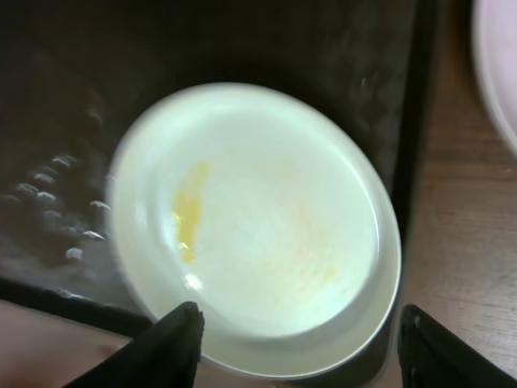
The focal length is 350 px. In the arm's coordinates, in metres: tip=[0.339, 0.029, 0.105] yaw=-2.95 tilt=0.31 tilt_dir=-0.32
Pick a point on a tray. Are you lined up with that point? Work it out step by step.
Tray: pixel (65, 162)
Where the gripper would land: (350, 201)
Gap right in the image ≈ -0.214 m
Gap up in the image ≈ 0.009 m
Image right, in the arm's axes = (cos(yaw), sin(yaw)) = (cos(-2.95), sin(-2.95)) = (-0.982, -0.190)
Image up, in the arm's axes = (-sin(yaw), cos(yaw)) = (0.190, -0.982)
Move = gap right · image right + gap up · image up = -0.214 · (-0.982, -0.190) + 0.009 · (0.190, -0.982) = (0.212, 0.032) m
Goal = tip + move = (0.339, 0.029) + (0.212, 0.032) = (0.551, 0.061) m
Distance to move = √(0.212² + 0.032²) = 0.214 m
Lined up (within 0.02 m)? 0.214 ≥ 0.02, so no
